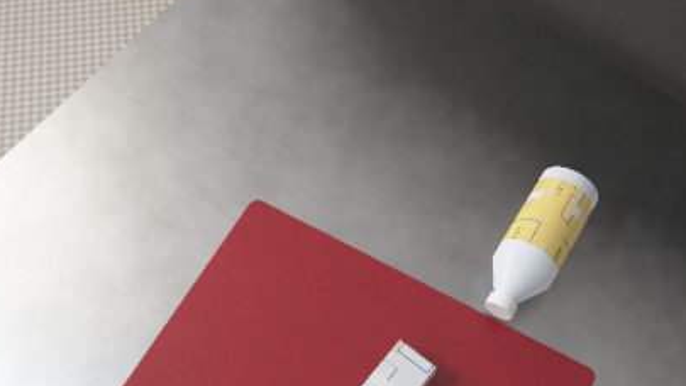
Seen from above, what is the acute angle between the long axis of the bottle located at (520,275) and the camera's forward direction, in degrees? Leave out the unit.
33
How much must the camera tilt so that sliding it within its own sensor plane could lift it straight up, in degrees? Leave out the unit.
62
